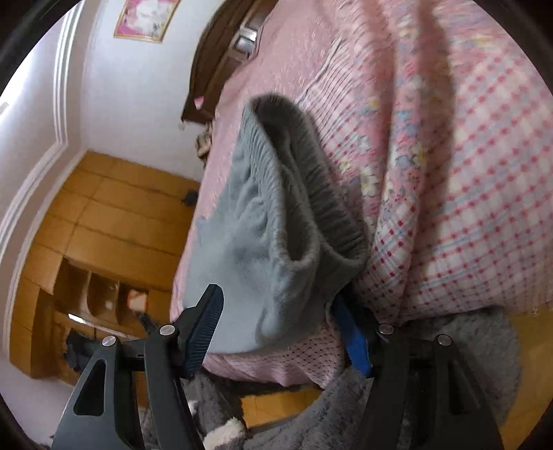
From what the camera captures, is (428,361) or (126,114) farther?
(126,114)

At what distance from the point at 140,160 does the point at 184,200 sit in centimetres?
110.8

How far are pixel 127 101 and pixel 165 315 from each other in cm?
296.4

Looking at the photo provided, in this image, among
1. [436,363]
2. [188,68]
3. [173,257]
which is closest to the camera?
[436,363]

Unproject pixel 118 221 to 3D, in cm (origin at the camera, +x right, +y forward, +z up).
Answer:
(-221.9, 239.4, 12.7)

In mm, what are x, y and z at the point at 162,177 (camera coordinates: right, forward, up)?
(-1863, 3055, 865)

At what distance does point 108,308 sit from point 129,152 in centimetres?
245.7

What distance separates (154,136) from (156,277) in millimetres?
2001

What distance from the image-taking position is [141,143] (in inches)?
102.08

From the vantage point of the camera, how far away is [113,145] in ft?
8.215

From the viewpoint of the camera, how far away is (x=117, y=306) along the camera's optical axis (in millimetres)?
2239

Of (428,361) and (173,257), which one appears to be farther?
(173,257)

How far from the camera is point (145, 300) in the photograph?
7.621 feet

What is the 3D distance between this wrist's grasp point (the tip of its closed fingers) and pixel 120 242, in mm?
3016

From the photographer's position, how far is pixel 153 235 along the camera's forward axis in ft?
8.527

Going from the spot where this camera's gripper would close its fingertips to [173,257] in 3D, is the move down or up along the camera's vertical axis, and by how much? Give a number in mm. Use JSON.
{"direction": "down", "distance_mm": 316}

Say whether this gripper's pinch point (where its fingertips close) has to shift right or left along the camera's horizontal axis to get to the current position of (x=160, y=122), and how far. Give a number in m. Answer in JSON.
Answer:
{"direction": "left", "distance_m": 1.620}

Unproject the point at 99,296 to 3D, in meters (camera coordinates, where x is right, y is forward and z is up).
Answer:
(-2.638, 2.226, -0.975)

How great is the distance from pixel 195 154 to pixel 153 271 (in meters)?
1.779

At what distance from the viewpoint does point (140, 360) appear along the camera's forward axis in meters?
0.062

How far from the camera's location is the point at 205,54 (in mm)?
1652

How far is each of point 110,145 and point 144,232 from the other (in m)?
1.688

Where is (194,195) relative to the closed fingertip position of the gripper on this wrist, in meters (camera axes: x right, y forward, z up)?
(-1.278, 2.983, 0.591)

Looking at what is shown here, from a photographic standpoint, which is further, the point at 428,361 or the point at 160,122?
the point at 160,122

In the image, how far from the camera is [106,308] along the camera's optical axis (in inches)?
88.23

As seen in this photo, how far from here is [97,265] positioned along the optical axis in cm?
199.3

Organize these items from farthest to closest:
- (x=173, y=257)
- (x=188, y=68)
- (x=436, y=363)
1. (x=173, y=257)
2. (x=188, y=68)
3. (x=436, y=363)
